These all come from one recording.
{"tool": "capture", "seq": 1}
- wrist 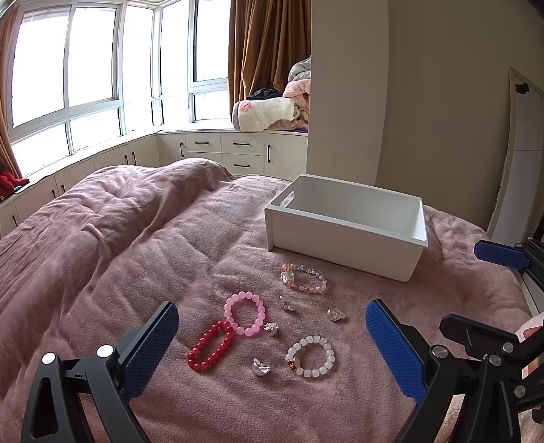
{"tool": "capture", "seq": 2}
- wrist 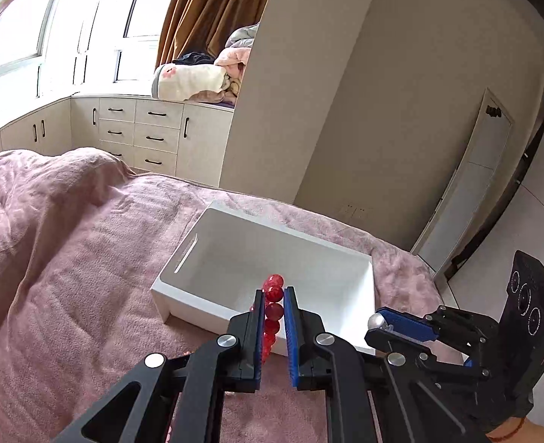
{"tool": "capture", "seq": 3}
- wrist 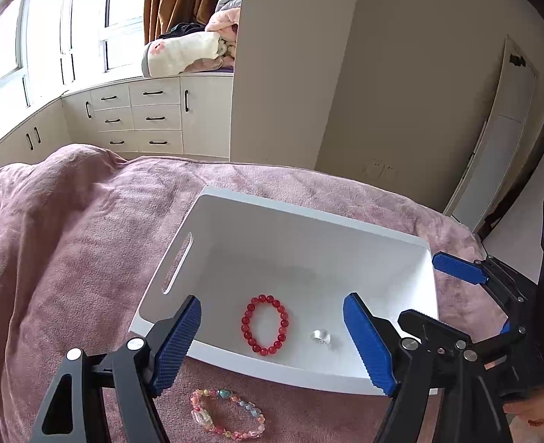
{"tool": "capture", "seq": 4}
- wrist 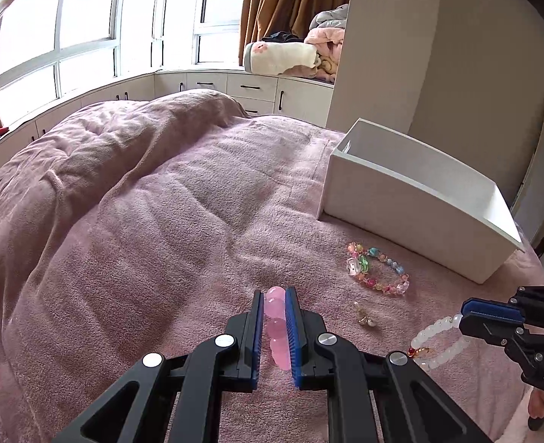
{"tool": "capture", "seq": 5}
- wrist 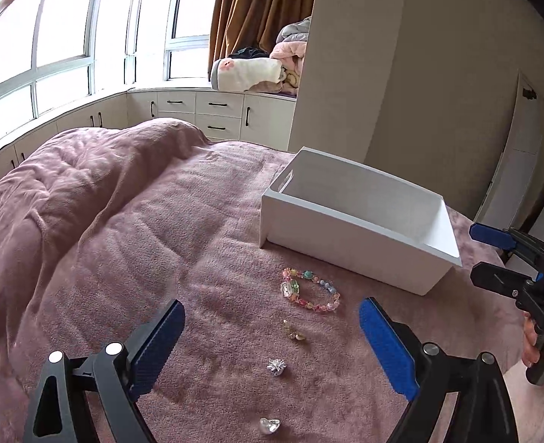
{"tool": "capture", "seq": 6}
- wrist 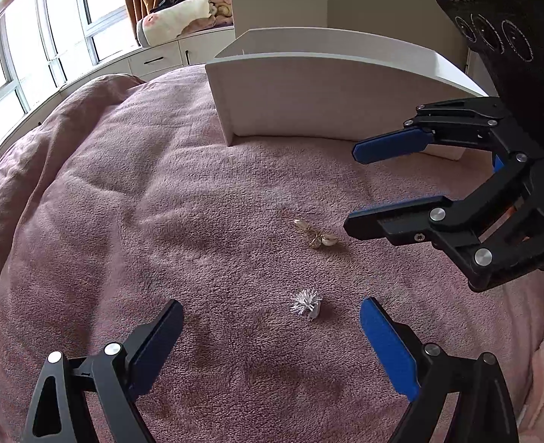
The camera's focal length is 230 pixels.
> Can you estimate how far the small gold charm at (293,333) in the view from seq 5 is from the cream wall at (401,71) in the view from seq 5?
Just about 1151 millimetres.
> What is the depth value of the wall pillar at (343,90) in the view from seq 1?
Depth: 974 millimetres.
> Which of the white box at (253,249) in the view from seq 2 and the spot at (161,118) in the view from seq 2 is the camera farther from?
The spot at (161,118) in the view from seq 2 is more distant.
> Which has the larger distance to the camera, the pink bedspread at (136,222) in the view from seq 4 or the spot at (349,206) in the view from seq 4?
The spot at (349,206) in the view from seq 4.
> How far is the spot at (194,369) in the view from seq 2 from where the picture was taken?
59 millimetres, roughly.
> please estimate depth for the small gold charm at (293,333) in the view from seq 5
246 millimetres, roughly.
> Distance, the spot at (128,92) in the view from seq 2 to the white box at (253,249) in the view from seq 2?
The distance is about 1549 millimetres.
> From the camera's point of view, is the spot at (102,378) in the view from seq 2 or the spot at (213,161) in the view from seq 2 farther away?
The spot at (213,161) in the view from seq 2.
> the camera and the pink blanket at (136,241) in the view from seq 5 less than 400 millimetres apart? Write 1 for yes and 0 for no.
1
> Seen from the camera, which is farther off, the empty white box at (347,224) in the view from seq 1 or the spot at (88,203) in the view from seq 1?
I'd go with the spot at (88,203) in the view from seq 1.
